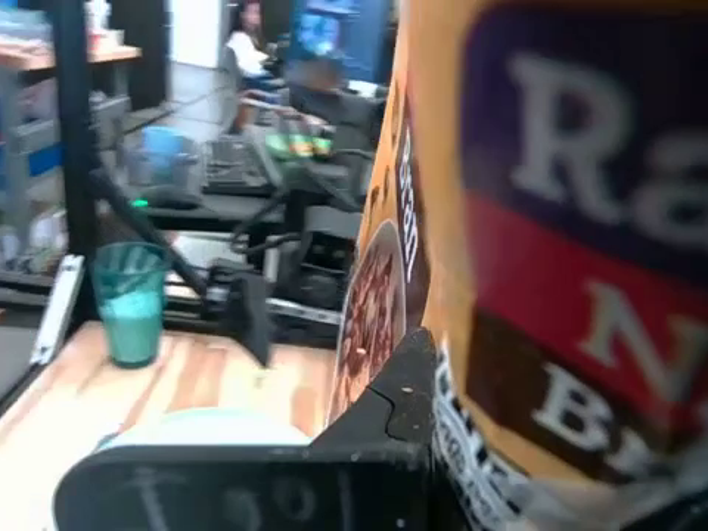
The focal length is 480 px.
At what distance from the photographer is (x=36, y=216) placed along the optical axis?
2570mm

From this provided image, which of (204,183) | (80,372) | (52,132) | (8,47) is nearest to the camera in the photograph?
(80,372)

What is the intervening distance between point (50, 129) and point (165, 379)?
242.4 centimetres

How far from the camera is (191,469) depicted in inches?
1.38

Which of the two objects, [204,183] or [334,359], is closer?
[334,359]

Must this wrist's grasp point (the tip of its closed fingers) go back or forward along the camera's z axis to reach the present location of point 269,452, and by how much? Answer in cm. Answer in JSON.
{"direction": "back", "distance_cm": 7.2}

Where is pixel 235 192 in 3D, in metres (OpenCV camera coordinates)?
(-0.302, -0.187, 1.257)

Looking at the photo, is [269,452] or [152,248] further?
[152,248]

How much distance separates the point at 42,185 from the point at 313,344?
2455 mm

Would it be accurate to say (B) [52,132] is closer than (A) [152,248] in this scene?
No

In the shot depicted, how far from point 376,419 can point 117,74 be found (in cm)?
404.3

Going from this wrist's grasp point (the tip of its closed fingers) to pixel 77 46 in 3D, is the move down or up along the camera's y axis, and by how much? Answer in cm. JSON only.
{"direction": "up", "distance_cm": 29.4}

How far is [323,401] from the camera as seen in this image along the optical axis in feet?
2.296

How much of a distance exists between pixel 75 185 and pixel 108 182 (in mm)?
42

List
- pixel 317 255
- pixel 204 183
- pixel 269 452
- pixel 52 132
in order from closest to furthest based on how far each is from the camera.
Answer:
pixel 269 452, pixel 317 255, pixel 204 183, pixel 52 132

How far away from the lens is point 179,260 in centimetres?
74.8

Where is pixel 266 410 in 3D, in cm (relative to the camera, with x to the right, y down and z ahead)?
(-11.8, 19.8, 66.0)

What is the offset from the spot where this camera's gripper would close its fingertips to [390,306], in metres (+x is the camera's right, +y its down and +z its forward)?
(-0.008, -0.007, 0.036)

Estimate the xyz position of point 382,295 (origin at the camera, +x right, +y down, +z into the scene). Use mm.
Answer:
(9, 10, 153)

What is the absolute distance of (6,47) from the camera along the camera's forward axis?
221.5cm

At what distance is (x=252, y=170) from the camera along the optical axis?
1379mm

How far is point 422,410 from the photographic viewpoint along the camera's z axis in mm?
68

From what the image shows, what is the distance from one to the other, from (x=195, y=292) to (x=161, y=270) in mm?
103

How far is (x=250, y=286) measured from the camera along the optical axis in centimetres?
40.6

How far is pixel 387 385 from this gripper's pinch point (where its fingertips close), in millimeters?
35

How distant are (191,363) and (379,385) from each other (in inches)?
27.85

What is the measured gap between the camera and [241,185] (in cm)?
126.1
